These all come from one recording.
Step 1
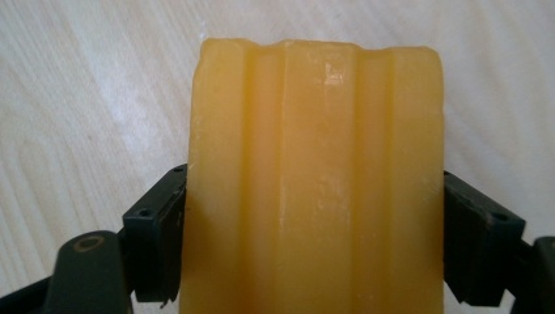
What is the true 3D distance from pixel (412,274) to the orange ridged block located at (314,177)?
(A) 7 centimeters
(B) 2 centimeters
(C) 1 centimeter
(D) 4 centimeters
(D)
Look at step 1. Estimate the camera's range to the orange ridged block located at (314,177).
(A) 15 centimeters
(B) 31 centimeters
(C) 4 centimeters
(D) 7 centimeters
(D)
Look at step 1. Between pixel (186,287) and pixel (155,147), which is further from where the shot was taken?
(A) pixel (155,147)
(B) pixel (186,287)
(A)
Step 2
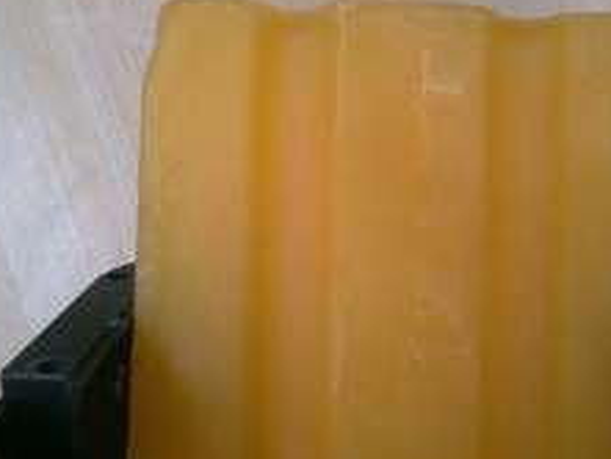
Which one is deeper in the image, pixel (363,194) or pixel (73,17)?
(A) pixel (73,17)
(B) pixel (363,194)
(A)
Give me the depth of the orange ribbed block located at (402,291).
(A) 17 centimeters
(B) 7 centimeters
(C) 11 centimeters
(B)
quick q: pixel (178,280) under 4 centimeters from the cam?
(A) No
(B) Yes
(A)
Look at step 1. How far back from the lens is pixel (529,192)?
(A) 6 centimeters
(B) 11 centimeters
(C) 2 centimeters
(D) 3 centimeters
(B)
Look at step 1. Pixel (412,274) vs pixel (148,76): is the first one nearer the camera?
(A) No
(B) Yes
(B)
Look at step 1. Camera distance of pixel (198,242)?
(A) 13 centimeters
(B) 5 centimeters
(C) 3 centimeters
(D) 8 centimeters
(D)
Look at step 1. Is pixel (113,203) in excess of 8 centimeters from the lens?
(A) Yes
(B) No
(A)
